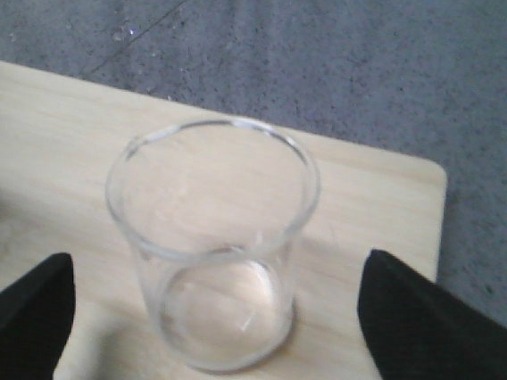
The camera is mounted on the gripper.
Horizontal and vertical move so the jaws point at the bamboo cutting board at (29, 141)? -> left by 3.6 inches, then up by 0.3 inches
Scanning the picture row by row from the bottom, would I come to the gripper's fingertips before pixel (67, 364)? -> no
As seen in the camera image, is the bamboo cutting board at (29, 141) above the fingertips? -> yes
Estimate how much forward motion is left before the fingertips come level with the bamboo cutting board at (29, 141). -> 4.0 inches
